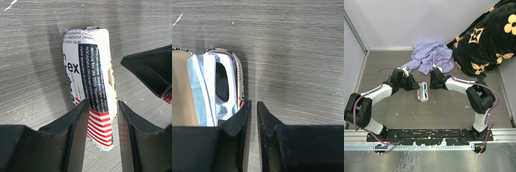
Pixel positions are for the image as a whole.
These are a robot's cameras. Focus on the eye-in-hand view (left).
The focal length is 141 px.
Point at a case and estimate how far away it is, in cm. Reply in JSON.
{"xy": [94, 72], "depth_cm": 13.7}
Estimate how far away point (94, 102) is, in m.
0.149
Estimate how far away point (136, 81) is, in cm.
30.7
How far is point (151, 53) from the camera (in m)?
0.183
